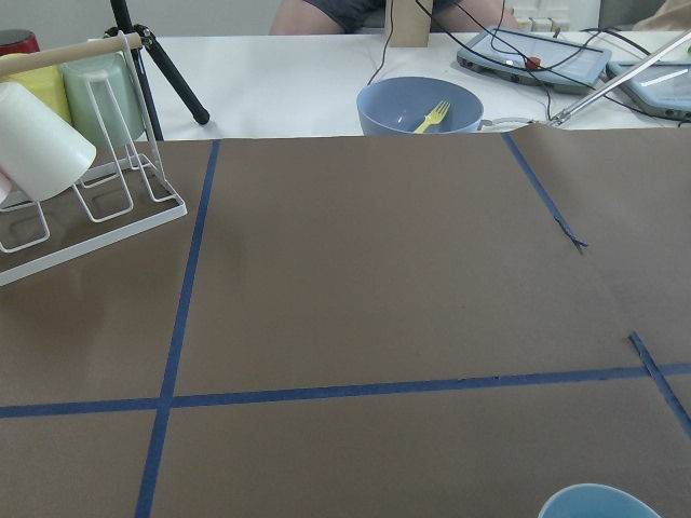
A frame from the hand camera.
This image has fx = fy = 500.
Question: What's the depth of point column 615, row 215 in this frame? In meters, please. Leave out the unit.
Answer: 0.575

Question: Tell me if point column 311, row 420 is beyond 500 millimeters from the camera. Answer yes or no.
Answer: No.

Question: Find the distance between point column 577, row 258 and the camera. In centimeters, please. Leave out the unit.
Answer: 52.0

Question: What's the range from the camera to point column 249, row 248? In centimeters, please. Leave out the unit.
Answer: 52.0

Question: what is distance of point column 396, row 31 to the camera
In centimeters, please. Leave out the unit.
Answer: 116.8

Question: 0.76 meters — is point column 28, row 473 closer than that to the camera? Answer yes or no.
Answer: Yes.

